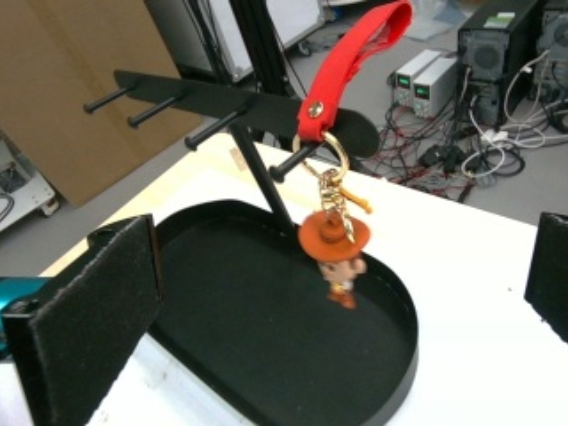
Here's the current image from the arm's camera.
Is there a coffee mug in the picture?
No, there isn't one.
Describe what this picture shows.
A keychain with a red strap and a small figure in a brown hat hangs from a peg of a black rack with a tray base on a pale table, with gripper jaws at either side and electronic equipment and cables in the background.
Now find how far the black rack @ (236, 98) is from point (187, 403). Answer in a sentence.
As the crow flies, point (187, 403) to the black rack @ (236, 98) is 23.4 cm.
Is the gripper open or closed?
The gripper is open.
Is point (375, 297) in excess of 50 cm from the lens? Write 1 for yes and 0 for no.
0
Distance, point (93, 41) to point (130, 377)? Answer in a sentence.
Going straight from point (93, 41) to point (130, 377) covers 154.1 cm.
